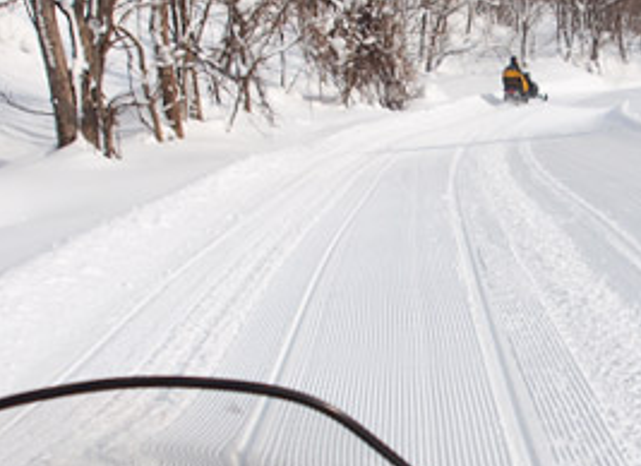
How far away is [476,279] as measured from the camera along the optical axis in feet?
20.2

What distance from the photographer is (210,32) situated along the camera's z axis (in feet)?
104

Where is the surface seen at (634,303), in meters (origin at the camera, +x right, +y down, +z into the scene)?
(1.80, 0.40, 5.14)

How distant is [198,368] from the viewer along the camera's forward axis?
4750 mm

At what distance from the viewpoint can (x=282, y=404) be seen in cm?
148

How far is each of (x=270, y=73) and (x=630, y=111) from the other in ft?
54.8

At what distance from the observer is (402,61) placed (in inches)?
1236

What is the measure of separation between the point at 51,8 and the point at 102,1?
6.37 ft

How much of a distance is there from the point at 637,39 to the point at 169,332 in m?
52.2

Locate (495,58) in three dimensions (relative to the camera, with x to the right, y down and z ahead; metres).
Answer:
(9.27, -9.12, 48.72)

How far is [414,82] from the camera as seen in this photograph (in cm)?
3281

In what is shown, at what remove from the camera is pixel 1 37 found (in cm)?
2679

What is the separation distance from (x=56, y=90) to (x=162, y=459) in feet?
44.4

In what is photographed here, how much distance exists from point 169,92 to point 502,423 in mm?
15352

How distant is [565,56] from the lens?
4965 centimetres

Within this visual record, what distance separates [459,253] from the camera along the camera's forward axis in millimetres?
6985

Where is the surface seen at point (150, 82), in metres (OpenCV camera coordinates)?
(-2.97, -2.67, 17.63)
